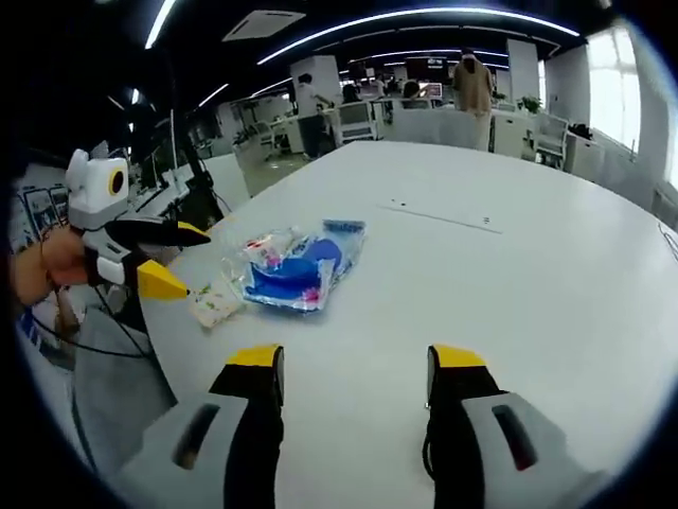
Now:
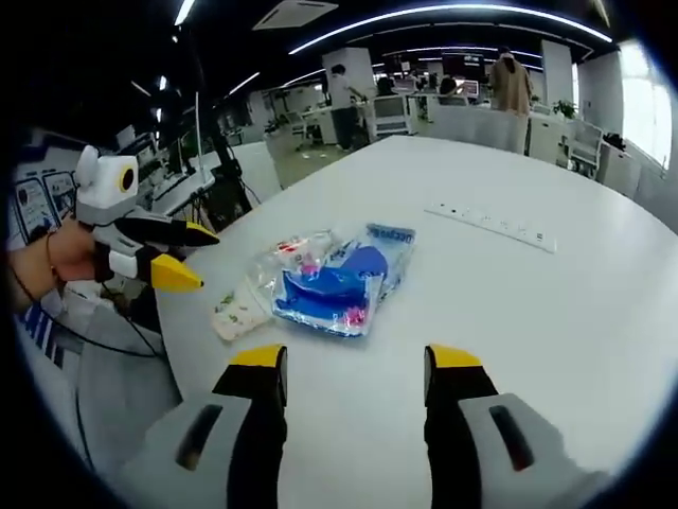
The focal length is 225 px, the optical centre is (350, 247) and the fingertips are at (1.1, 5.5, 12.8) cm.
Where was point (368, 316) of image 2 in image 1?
[321, 293]
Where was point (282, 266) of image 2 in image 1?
[250, 260]
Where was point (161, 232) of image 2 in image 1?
[153, 233]
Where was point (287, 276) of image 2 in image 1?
[254, 266]
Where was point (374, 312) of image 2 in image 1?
[329, 291]
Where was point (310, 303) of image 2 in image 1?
[275, 288]
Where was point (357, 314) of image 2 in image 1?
[314, 293]
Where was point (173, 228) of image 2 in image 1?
[164, 228]
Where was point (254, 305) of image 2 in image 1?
[228, 293]
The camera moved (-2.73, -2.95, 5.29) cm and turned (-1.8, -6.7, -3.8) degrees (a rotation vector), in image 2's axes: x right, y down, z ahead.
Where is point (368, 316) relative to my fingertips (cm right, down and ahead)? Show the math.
Same point in image 1: (321, 293)
Lens distortion: small
With the camera's turn undone = (321, 293) rotated by (1.8, 6.7, 3.8) degrees = (345, 284)
Disparity in y = 284 − 316 = -32 px
Pixels from centre = 284 − 247 = 37 px
Depth = (focal length × move down − pixels from centre × move ahead) / disparity = (225 × (-2.95) − 37 × 5.29) / (-32) = (-663.75 − 195.73) / (-32) = -859.48 / (-32) = 26.9 cm
Right of the camera ≈ 2.2 cm
Down from the camera ≈ 8.5 cm
From the fingertips = (right, down, depth) − fingertips = (2.2, 8.5, 26.9) − (1.1, 5.5, 12.8) = (1.1, 3.0, 14.1) cm
Would closing now pinch that exact spot? no
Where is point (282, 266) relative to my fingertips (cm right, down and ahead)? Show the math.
Same point in image 1: (250, 260)
Lens distortion: small
With the camera's turn undone = (250, 260) rotated by (1.8, 6.7, 3.8) degrees = (280, 247)
Disparity in y = 247 − 266 = -19 px
Pixels from centre = 247 − 247 = 0 px
Depth = (focal length × move down − pixels from centre × move ahead) / disparity = (225 × (-2.95) − 0 × 5.29) / (-19) = (-663.75 − 0) / (-19) = -663.75 / (-19) = 34.9 cm
Right of the camera ≈ -11.0 cm
Down from the camera ≈ 3.1 cm
From the fingertips = (right, down, depth) − fingertips = (-11.0, 3.1, 34.9) − (1.1, 5.5, 12.8) = (-12.1, -2.4, 22.1) cm
Would closing now pinch that exact spot? no
